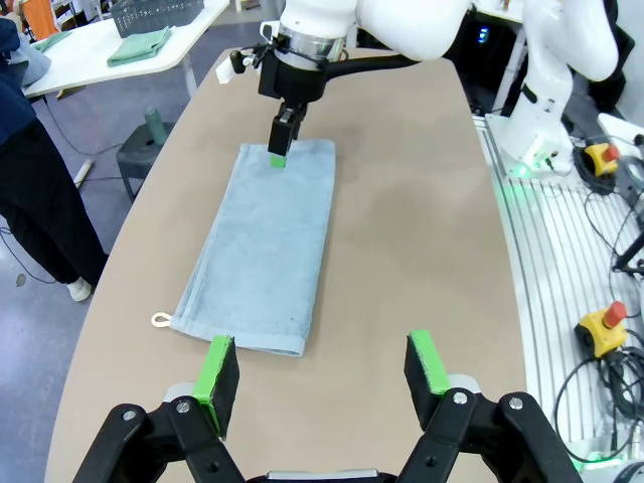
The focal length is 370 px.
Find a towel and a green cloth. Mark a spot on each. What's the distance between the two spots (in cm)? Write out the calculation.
Towel: pixel (271, 242), depth ≈ 50.8 cm
Green cloth: pixel (141, 44), depth ≈ 88.7 cm
Gap in the image plane ≈ 76.6 cm
Depth gap = 88.7 - 50.8 = 37.9 cm
Distance = √(gap in the image plane² + depth gap²) = √(76.6² + 37.9²) = 85.5 cm
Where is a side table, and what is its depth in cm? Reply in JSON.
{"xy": [112, 50], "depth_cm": 95.2}
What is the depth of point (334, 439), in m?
0.365
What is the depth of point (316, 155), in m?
0.605
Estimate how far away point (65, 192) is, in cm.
92.7
